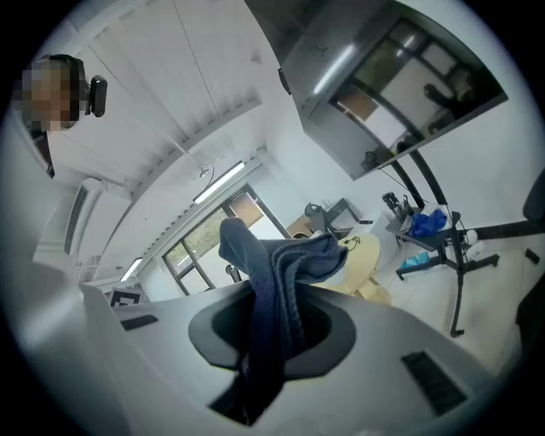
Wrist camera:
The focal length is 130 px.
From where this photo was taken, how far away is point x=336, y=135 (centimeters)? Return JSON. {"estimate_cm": 69.8}
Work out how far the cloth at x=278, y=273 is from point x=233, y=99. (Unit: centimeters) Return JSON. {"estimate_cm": 226.5}
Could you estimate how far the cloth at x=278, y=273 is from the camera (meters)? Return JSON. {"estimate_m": 0.080}
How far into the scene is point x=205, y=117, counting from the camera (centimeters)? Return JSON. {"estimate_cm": 141.3}
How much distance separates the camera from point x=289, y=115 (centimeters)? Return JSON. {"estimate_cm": 140.5}
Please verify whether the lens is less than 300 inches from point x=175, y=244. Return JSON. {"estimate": true}
